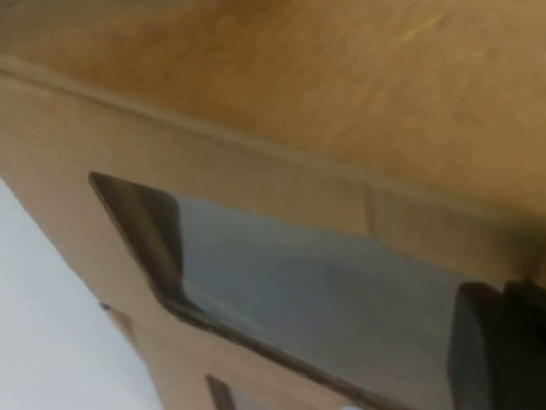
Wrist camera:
Compute the depth of the spot at (538, 260) in camera coordinates. Give it in meters. Format: JSON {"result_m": 0.110}
When you look at this photo, can you tell me which of the two, the spot at (456, 132) or the spot at (97, 239), is positioned farther away from the camera that took it? Format: JSON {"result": "spot at (97, 239)"}
Depth estimate for the shoe box at (248, 176), please. Give it in meters. Format: JSON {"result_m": 0.132}
Range to the spot at (167, 100)? Give it in meters. Format: JSON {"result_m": 0.131}
What's the depth to the spot at (254, 103)? Give it in meters. Format: JSON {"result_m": 0.127}
depth of the spot at (485, 282)
Give it in meters. Format: JSON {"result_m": 0.122}
